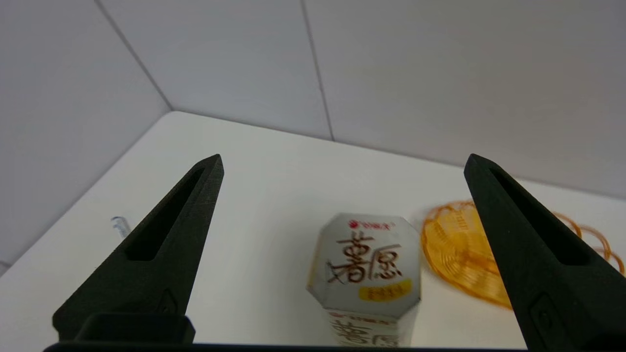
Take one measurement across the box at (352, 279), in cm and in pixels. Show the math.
Real span ~ 6.0 cm
Endpoints: (308, 277), (419, 284)
Span in the image = sqrt((419 - 308)**2 + (284 - 277)**2) = 111 px
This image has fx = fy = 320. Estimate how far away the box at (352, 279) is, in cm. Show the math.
Depth = focal length * real span / span in the image = 320 * 6.0 / 111 = 17.3 cm
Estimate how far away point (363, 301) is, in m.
0.16
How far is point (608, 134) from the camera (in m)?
0.33
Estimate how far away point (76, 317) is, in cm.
6.0
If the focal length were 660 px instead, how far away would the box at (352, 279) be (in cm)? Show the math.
Depth = focal length * real span / span in the image = 660 * 6.0 / 111 = 35.7 cm
